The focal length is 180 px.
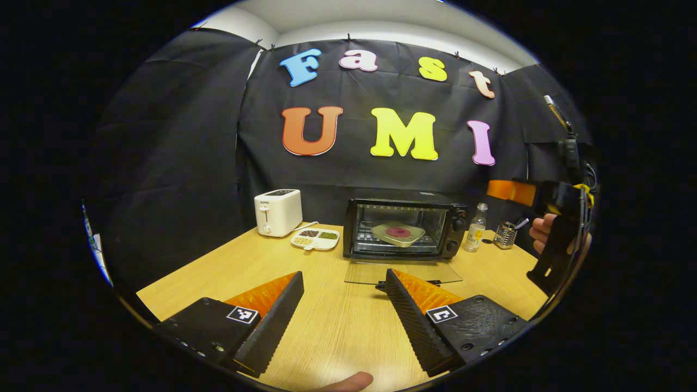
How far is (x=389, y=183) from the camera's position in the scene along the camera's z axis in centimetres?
79.8

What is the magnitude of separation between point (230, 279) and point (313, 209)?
570 millimetres

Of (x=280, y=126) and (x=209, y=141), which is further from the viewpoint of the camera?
(x=280, y=126)

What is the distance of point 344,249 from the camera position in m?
0.460

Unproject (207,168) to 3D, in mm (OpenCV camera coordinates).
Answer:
(-644, -163, 605)

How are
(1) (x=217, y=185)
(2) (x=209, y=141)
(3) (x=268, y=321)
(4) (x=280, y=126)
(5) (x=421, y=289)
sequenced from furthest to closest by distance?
(4) (x=280, y=126)
(1) (x=217, y=185)
(2) (x=209, y=141)
(5) (x=421, y=289)
(3) (x=268, y=321)

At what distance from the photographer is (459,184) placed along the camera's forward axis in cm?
76.5

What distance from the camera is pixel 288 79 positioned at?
0.725 metres

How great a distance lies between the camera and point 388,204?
417mm

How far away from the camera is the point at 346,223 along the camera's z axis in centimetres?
44.2

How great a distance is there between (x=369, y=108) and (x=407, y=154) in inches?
13.16

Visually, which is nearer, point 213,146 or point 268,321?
point 268,321

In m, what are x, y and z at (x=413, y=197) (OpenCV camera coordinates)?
(0.193, -0.005, 0.479)

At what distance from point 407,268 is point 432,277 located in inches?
3.17

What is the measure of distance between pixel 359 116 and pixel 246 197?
2.518ft

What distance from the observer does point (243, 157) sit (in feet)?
2.568

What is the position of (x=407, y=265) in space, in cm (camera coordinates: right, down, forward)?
(16.6, 20.7, 42.6)

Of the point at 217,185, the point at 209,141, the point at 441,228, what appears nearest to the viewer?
the point at 441,228

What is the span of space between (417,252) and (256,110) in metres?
1.045

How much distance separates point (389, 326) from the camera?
0.702 feet

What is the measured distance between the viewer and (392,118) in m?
0.772

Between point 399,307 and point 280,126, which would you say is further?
point 280,126

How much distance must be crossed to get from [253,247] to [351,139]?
0.675m
